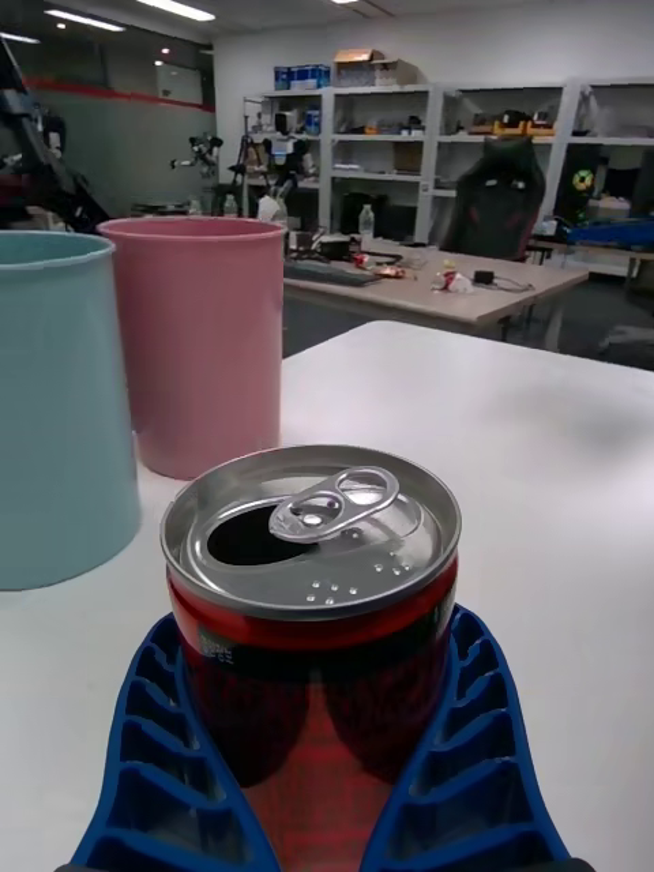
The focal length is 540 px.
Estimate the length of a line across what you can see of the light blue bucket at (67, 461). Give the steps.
True span ≈ 25.8 cm
Edges: (70, 233), (70, 577)
Apparent span = 577 − 233 = 344 px
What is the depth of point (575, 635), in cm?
35.9
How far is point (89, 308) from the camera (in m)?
0.335
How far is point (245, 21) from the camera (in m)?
6.805
